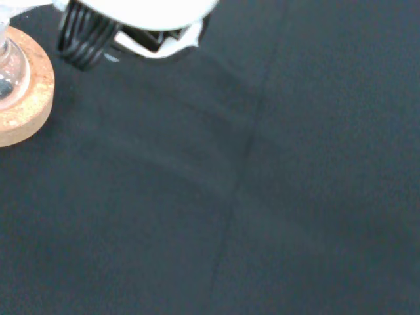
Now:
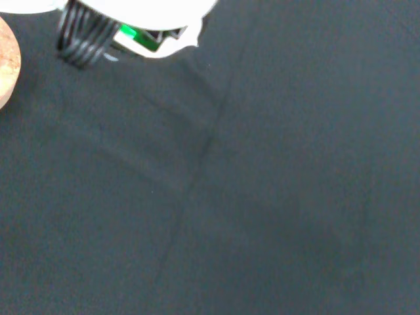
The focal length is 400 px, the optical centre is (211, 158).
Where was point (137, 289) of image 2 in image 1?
[192, 296]
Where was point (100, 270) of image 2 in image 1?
[152, 278]
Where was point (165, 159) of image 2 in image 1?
[207, 161]
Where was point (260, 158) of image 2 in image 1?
[307, 151]
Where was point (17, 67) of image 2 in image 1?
[51, 84]
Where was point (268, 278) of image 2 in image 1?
[332, 278]
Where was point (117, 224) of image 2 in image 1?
[165, 231]
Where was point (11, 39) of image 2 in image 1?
[43, 57]
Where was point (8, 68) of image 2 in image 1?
[42, 85]
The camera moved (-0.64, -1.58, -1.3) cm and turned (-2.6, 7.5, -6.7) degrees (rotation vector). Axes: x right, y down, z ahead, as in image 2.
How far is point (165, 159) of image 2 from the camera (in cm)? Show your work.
Match in image 1: (207, 161)
Lens distortion: small
With the camera's turn undone = (207, 161) rotated by (2.6, -7.5, 6.7) degrees = (155, 139)
Disparity in y = 139 - 159 = -20 px
Pixels from centre = 139 - 158 = -19 px
Depth = (focal length × move down - pixels from centre × move ahead) / disparity = (400 × (-1.58) - (-19) × (-1.3)) / (-20) = (-632 - 24.7) / (-20) = -656.7 / (-20) = 32.8 cm
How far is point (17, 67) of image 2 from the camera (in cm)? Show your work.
Match in image 1: (51, 84)
Lens distortion: small
With the camera's turn undone = (51, 84) rotated by (2.6, -7.5, 6.7) degrees = (-4, 37)
Disparity in y = 37 - 67 = -30 px
Pixels from centre = 37 - 158 = -121 px
Depth = (focal length × move down - pixels from centre × move ahead) / disparity = (400 × (-1.58) - (-121) × (-1.3)) / (-30) = (-632 - 157.3) / (-30) = -789.3 / (-30) = 26.3 cm
